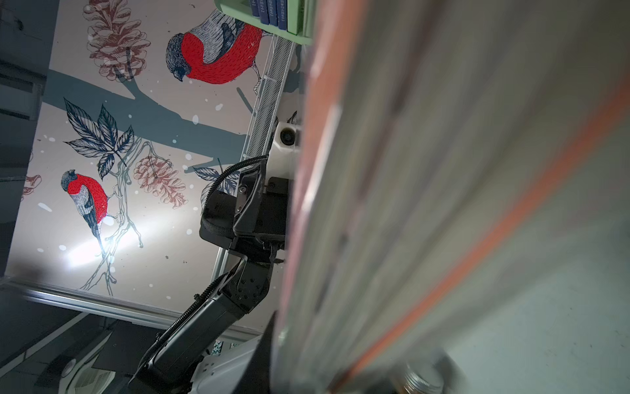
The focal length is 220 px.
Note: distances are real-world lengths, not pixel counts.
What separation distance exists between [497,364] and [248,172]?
0.994 feet

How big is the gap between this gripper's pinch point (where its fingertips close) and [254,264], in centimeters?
24.3

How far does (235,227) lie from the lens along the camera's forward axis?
23.6cm

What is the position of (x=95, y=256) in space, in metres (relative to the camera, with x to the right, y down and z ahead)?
(-0.640, 0.173, 0.649)

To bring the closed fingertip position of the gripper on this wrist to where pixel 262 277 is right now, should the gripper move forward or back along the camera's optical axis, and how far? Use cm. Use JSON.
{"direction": "forward", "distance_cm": 22.7}

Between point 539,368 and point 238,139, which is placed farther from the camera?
point 238,139

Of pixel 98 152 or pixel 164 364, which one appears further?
pixel 98 152

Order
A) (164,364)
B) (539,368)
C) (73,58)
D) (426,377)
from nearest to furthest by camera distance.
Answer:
(539,368) < (426,377) < (164,364) < (73,58)

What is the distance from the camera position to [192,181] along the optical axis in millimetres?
659

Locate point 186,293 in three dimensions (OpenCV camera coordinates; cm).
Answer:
(-39.4, 28.9, 68.3)

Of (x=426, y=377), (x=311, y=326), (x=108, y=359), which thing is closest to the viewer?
(x=311, y=326)

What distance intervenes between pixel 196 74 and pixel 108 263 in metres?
0.579

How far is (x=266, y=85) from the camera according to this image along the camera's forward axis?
2.001 ft

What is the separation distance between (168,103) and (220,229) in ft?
1.688

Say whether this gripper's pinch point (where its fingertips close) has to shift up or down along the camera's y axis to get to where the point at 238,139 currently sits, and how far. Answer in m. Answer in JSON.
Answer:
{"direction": "up", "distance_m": 0.200}

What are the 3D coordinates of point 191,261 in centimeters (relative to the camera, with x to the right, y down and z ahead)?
(-37.4, 19.5, 67.7)

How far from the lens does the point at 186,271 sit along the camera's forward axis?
2.224 ft

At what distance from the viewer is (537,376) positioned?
0.589 ft

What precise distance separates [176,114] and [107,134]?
7.69 inches

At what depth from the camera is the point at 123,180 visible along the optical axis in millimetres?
641

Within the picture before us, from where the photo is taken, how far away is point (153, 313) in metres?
0.665

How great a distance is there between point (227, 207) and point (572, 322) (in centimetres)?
36.7

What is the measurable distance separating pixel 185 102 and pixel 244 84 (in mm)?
175

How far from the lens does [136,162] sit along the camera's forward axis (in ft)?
2.100

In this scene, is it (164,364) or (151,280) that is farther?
(151,280)

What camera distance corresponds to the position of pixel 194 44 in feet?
2.054

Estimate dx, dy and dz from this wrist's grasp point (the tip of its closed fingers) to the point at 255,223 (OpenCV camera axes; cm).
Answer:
(-6.1, -2.1, 14.3)
